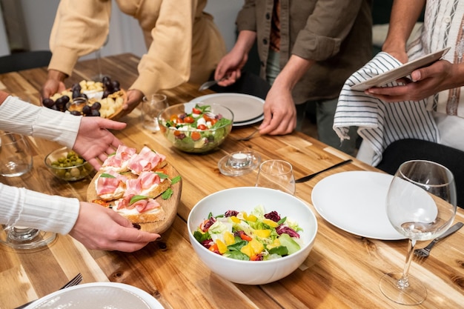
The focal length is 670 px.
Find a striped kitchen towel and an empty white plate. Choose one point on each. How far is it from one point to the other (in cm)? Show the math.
Striped kitchen towel: pixel (381, 113), depth ≈ 160.6 cm
Empty white plate: pixel (356, 203), depth ≈ 136.7 cm
Gap across the image ≈ 22.6 cm
Depth gap = 160.6 - 136.7 = 23.9 cm
Distance = sqrt(gap across the image^2 + depth gap^2) = sqrt(22.6^2 + 23.9^2) = 32.9 cm
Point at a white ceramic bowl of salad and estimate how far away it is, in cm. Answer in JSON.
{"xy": [250, 207], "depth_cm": 129.6}
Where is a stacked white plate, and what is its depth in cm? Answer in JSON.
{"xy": [237, 106], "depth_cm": 185.7}
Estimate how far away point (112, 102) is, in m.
1.724
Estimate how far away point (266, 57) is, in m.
2.183
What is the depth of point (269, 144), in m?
1.646
